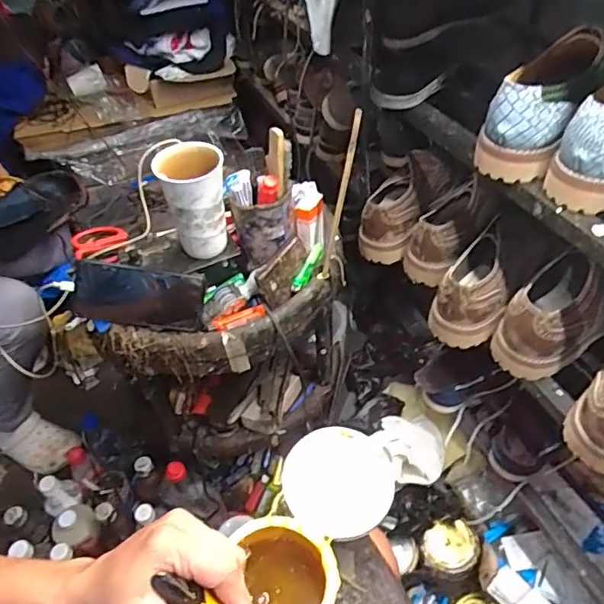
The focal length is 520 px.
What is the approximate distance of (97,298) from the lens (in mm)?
1078

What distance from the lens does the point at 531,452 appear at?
29.36 inches

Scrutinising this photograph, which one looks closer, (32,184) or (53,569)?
(53,569)

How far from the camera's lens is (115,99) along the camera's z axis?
130.2cm

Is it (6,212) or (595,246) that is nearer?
(595,246)

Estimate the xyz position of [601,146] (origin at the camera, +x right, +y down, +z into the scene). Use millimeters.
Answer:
(270, -140, 464)

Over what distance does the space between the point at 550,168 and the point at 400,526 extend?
0.648 meters

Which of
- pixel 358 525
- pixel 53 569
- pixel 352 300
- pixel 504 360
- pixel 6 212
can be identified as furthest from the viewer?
pixel 352 300

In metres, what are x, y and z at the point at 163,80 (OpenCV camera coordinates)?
(-0.340, -0.545, 1.267)

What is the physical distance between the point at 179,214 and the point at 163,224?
7.46 inches

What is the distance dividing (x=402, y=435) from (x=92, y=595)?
0.679 m

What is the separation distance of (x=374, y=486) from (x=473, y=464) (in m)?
0.466

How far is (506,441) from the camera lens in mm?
757

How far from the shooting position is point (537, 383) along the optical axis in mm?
648

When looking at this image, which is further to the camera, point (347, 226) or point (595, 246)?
point (347, 226)

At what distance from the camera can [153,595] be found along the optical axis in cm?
31.4

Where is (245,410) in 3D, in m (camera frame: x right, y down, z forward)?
(-0.097, 0.186, 0.880)

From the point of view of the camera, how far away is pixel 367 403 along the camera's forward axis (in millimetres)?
983

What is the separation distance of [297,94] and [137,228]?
0.446 metres

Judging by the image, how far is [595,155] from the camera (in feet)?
1.543

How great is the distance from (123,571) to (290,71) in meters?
1.008

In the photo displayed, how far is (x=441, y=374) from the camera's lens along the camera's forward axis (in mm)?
828

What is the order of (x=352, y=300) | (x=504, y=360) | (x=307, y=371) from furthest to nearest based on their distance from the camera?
(x=352, y=300) > (x=307, y=371) > (x=504, y=360)
